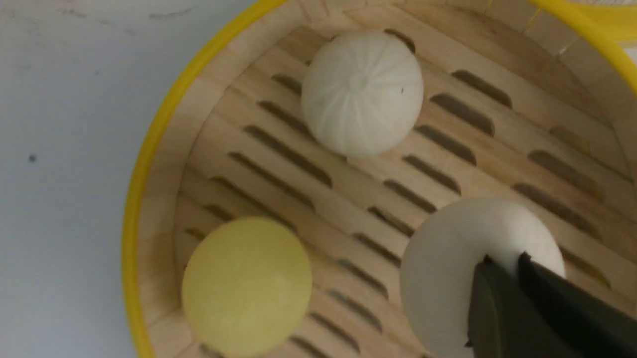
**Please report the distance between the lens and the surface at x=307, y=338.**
approximately 8.7 in

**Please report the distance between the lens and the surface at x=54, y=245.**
approximately 11.8 in

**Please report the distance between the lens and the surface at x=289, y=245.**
approximately 8.1 in

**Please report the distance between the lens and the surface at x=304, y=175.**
approximately 8.8 in

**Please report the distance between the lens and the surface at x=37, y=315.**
approximately 12.0 in

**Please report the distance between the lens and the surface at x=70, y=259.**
approximately 11.7 in

